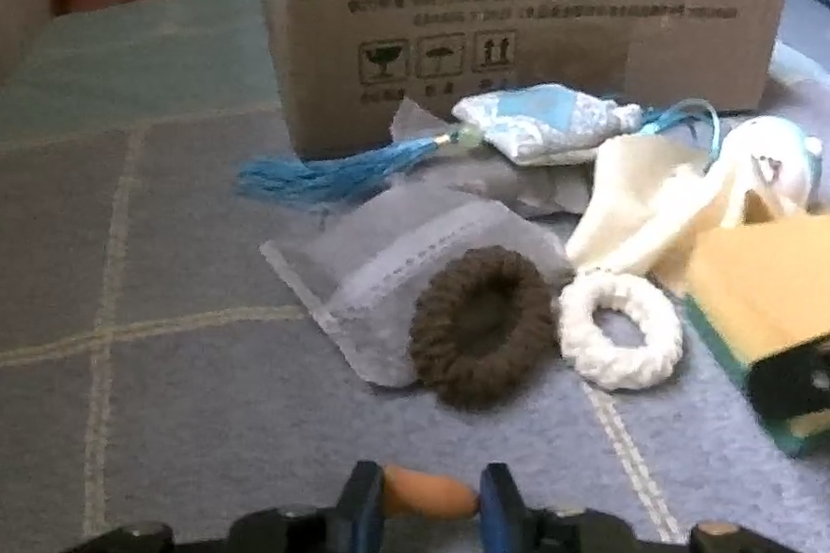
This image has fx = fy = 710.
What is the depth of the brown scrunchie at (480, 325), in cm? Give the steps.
Actual size ≈ 4.1 cm
Edge pixels: (431, 278), (530, 377)
Apparent size = √((530 − 431)² + (377 − 278)²) = 140 px
Depth = focal length × actual size / apparent size = 710 × 4.1 / 140 = 20.8 cm
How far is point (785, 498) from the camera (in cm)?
17.8
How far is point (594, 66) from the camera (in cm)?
30.3
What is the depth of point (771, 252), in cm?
20.7
